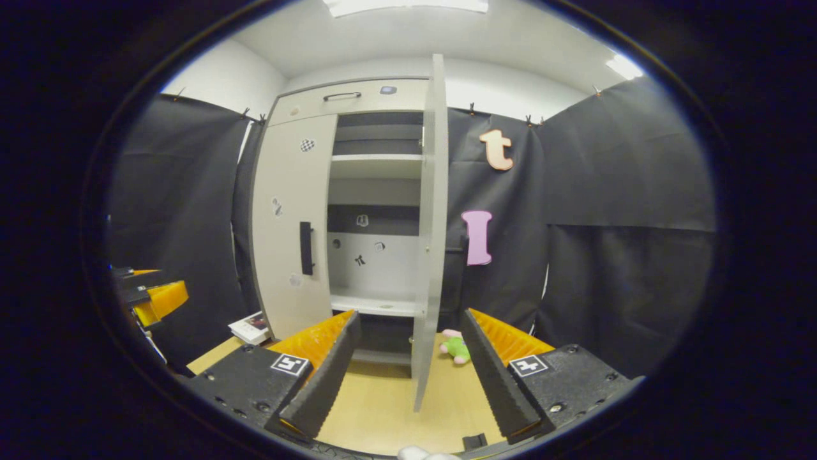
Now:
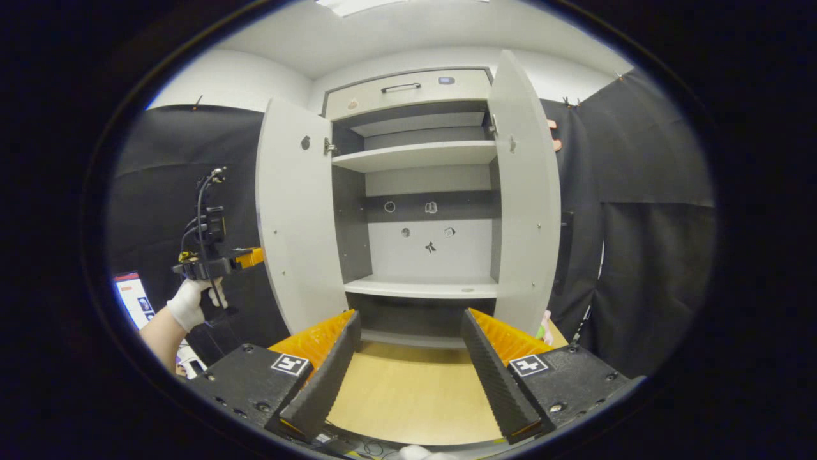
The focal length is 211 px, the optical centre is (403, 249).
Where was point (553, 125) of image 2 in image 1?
[507, 143]
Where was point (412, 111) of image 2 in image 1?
[349, 121]
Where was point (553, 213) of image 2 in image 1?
[440, 235]
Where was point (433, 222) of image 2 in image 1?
[364, 235]
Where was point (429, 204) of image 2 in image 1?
[361, 216]
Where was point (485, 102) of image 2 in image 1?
[421, 114]
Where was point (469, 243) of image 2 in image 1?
[397, 258]
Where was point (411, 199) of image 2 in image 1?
[343, 210]
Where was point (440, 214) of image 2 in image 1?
[371, 227]
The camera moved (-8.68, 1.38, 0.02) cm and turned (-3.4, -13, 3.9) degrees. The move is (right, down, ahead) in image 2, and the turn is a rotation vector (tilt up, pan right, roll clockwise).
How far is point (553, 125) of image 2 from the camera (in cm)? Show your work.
Match in image 1: (507, 143)
Lens distortion: too large to triangulate
Estimated depth ≈ 65.9 cm
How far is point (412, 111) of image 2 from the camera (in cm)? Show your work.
Match in image 1: (349, 121)
Lens distortion: too large to triangulate
Estimated depth ≈ 43.4 cm
